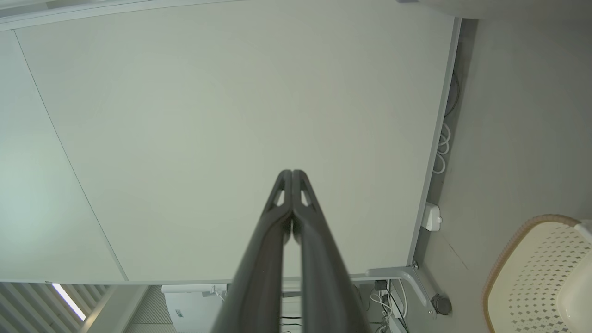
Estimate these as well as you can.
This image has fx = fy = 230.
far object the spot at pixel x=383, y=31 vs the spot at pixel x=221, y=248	The spot at pixel x=221, y=248.
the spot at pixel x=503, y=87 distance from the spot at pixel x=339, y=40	0.405 meters.
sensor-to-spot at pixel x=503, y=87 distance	0.512 meters.
